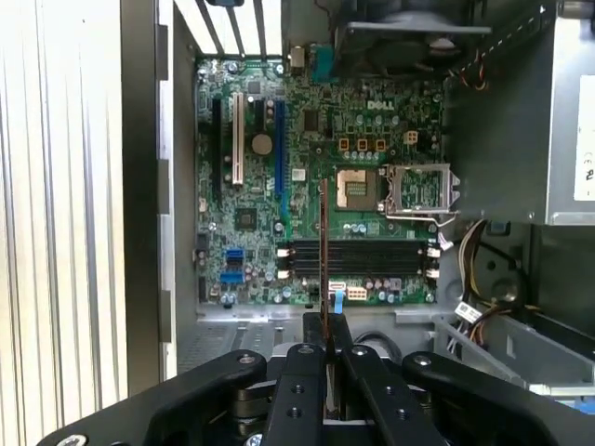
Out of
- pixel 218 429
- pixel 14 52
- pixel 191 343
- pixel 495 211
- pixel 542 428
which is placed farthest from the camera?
pixel 14 52

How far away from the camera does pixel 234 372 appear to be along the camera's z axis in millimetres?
105

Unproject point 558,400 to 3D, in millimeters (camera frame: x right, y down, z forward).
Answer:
(171, 114, 240)

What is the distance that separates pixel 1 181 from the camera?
0.368 m

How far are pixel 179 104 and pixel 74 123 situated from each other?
13.1 cm

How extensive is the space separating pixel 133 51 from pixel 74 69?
0.696 ft

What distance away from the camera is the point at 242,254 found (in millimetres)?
365

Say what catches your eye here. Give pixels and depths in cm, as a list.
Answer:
- motherboard (307, 186): 37.0 cm

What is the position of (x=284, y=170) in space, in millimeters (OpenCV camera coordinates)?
(-13, -57, 367)

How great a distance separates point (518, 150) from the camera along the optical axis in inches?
10.37

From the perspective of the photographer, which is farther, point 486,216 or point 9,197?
point 9,197

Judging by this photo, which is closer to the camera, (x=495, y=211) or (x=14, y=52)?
(x=495, y=211)

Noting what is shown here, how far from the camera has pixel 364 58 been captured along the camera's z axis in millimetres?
277

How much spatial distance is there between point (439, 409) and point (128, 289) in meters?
0.177

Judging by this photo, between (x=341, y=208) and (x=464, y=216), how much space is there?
11.5 cm

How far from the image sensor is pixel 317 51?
332 millimetres

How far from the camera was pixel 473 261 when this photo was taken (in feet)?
1.260

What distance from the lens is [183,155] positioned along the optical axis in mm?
328
